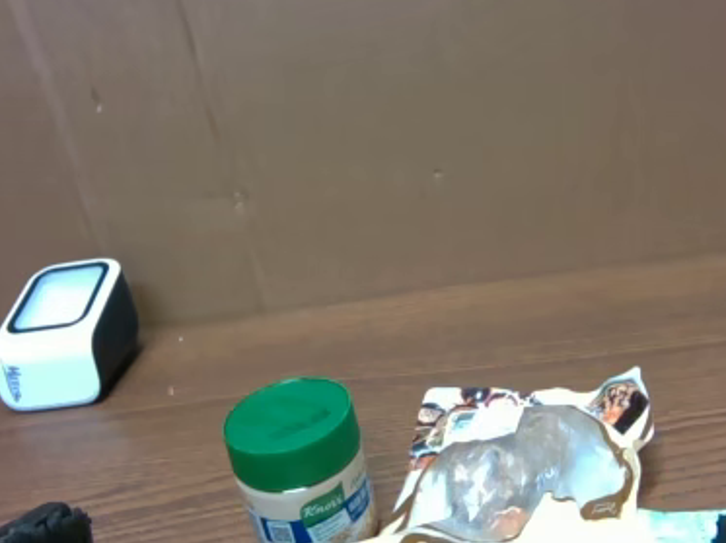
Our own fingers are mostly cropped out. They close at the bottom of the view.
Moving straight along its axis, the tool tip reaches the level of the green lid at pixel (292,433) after 17.4 centimeters.
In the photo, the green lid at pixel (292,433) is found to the left of the gripper.
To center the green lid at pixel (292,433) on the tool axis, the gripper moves 5.9 centimeters left and 10.7 centimeters down.
